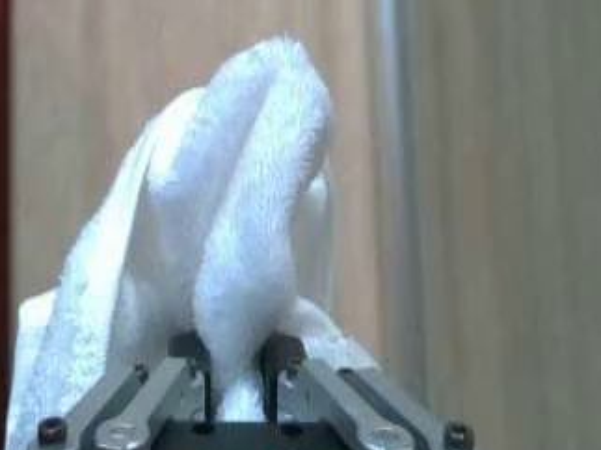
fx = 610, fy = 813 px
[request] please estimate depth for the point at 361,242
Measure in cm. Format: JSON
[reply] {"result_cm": 80.0}
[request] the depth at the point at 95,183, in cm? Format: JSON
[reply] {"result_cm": 54.8}
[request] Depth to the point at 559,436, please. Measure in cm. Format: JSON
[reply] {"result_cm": 70.8}
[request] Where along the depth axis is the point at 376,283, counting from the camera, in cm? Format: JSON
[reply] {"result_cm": 81.3}
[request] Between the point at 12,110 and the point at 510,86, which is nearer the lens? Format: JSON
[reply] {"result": "point at 12,110"}
